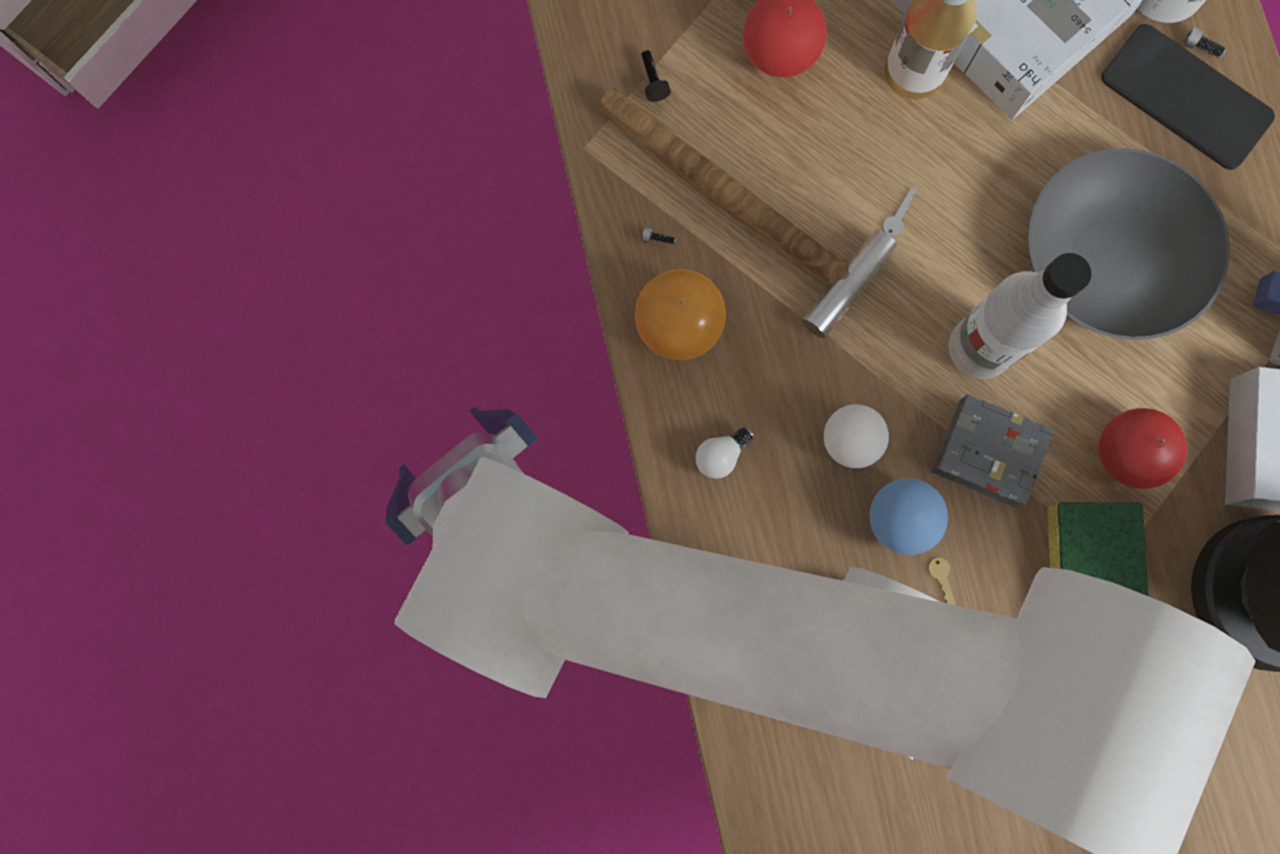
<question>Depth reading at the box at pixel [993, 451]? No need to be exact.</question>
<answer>40in</answer>
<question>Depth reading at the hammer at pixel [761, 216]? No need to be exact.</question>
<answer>42in</answer>
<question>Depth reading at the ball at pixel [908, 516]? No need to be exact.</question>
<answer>38in</answer>
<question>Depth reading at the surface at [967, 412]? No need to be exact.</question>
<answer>40in</answer>
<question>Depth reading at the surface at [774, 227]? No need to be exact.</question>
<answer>42in</answer>
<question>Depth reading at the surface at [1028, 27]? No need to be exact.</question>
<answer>42in</answer>
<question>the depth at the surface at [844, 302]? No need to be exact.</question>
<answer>41in</answer>
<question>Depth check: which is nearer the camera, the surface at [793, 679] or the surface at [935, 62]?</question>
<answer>the surface at [793, 679]</answer>
